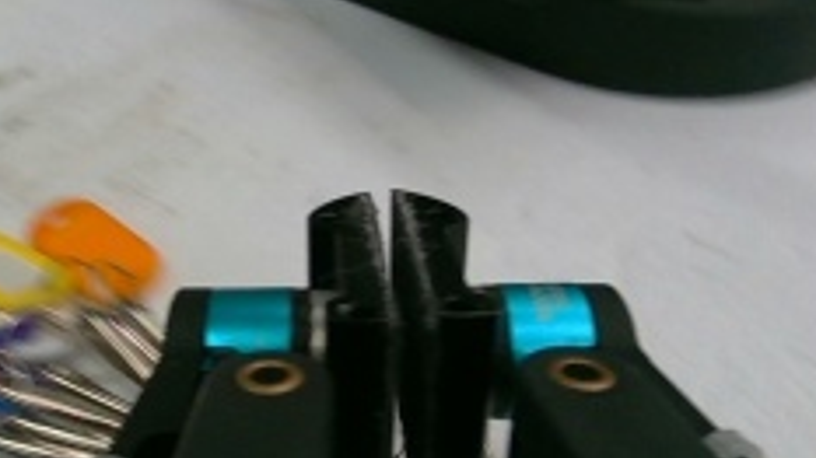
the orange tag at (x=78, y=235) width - 2.0 centimetres
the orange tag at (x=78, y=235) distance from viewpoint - 20.9 centimetres
